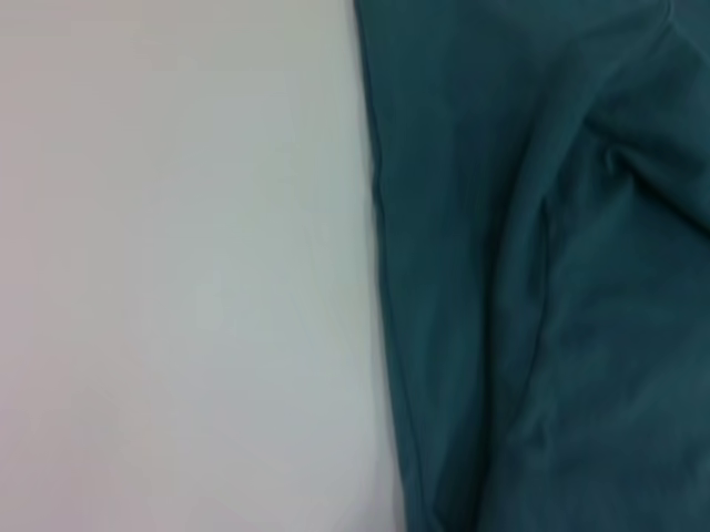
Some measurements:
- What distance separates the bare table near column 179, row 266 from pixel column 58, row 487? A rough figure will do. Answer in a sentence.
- The distance is about 7cm.
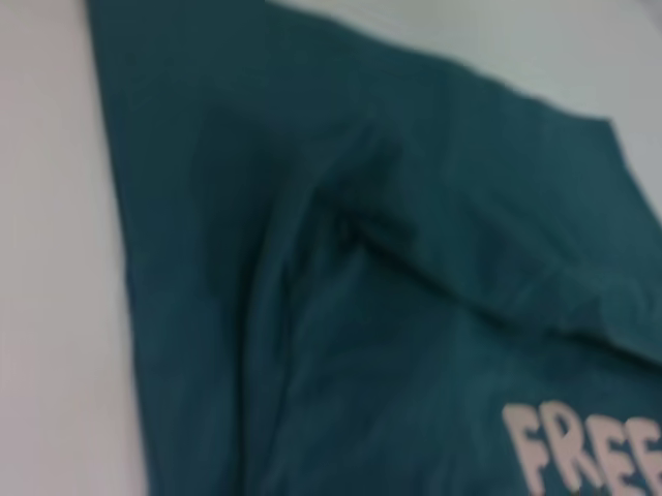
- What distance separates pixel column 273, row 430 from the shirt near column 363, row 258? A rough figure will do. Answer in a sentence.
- The distance is about 12cm.
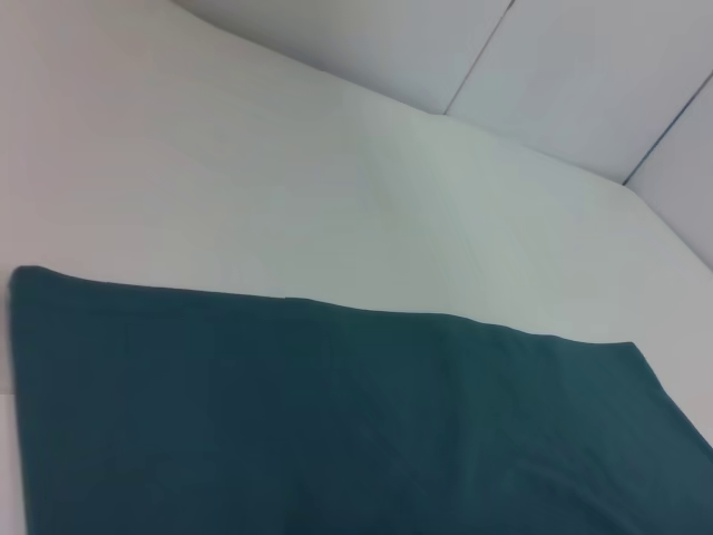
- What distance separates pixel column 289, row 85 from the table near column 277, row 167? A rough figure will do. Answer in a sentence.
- The distance is about 20cm.
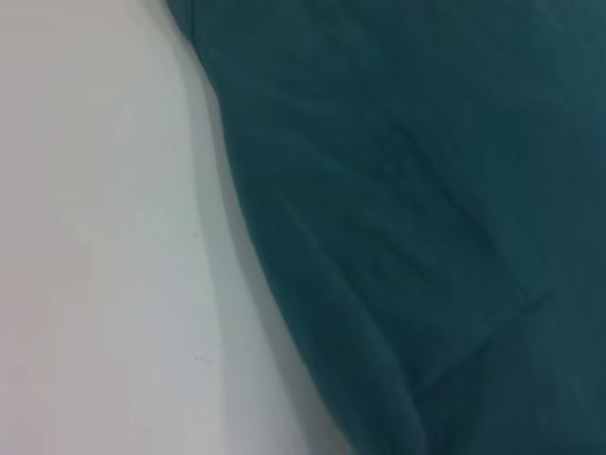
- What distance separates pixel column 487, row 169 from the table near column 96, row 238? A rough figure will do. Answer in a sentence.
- The distance is about 19cm.
